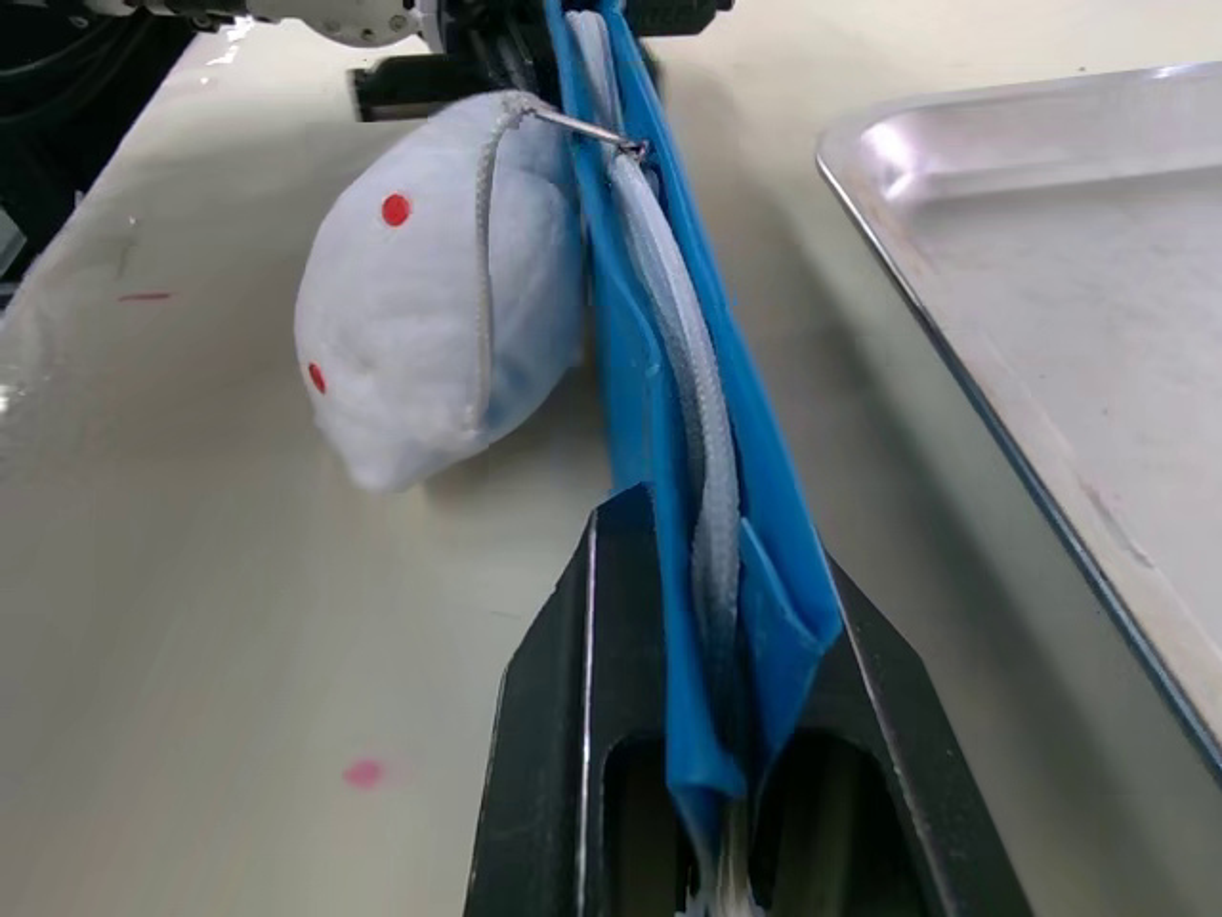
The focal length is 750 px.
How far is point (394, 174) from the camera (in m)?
0.142
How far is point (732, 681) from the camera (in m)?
0.067
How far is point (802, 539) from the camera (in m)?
0.066
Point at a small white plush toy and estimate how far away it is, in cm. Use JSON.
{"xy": [396, 344], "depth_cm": 14.0}
